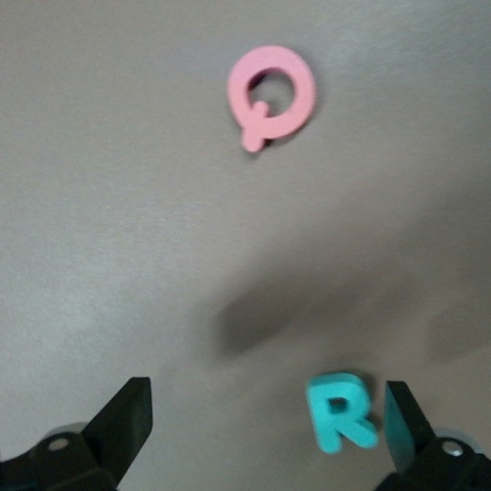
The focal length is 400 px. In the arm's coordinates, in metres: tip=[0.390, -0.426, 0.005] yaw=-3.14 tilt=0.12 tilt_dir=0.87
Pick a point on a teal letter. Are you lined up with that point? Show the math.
Teal letter: at (337, 396)
Where the gripper would land: (272, 384)
Error right in the image ≈ 0.029 m
Error up in the image ≈ -0.003 m
Image right, in the arm's axes = (cos(yaw), sin(yaw)) = (cos(-3.14), sin(-3.14)) = (-1.000, -0.002)
Image up, in the arm's axes = (-sin(yaw), cos(yaw)) = (0.002, -1.000)
Move = error right × image right + error up × image up = 0.029 × (-1.000, -0.002) + (-0.003) × (0.002, -1.000) = (-0.029, 0.003) m
New position = tip + move = (0.390, -0.426) + (-0.029, 0.003) = (0.361, -0.423) m
Distance to move = √((-0.029)² + 0.003²) = 0.029 m
Lined up (within 0.02 m)? 0.029 ≥ 0.02, so no
